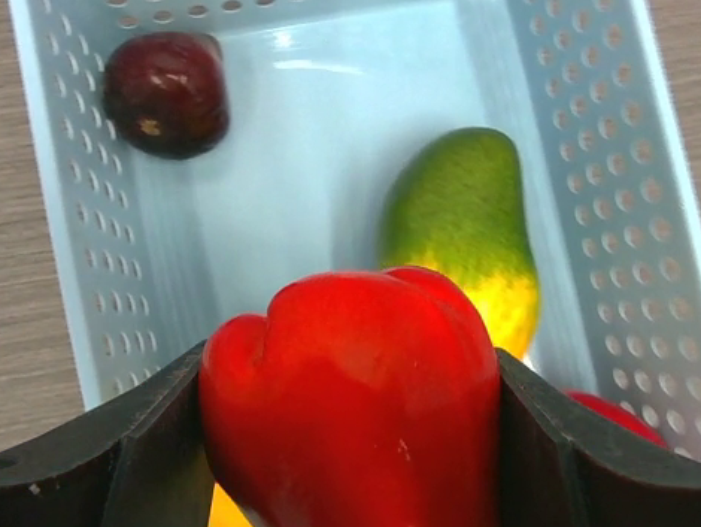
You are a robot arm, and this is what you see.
range to point column 510, row 21:
28.4 centimeters.
point column 621, row 384 observed depth:
25.2 centimeters.
point column 254, row 241 or point column 676, row 221 farther away:
Point column 254, row 241.
point column 445, row 150 depth estimate:
23.0 centimeters.
